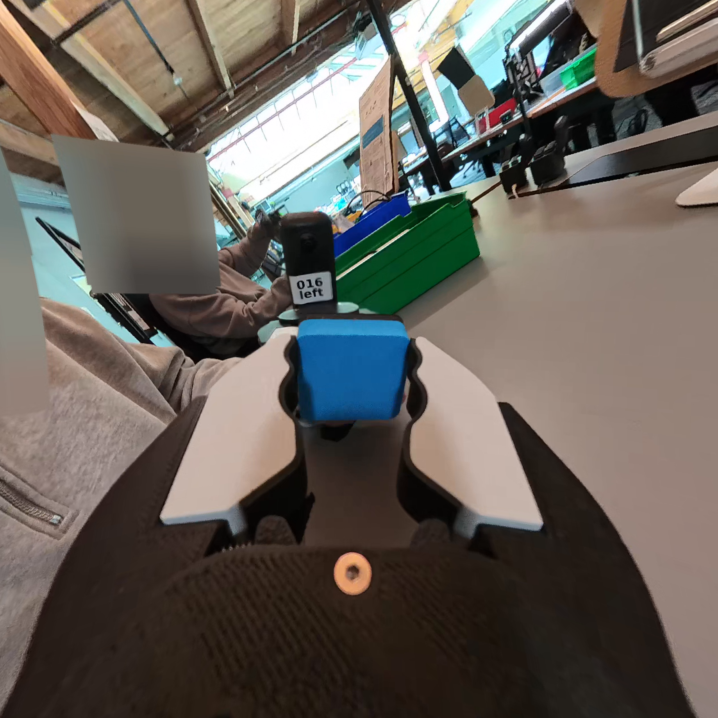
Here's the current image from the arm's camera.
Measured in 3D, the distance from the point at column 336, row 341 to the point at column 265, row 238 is 1241 mm.
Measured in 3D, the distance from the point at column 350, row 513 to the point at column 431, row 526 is 204 mm.
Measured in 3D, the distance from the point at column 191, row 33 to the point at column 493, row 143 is 4114 mm.
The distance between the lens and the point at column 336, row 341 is 128 mm.
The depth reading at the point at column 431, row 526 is 61 mm.
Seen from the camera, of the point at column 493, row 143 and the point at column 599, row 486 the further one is the point at column 493, row 143.
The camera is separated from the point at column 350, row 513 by 244 mm.
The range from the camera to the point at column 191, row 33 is 3781 mm.
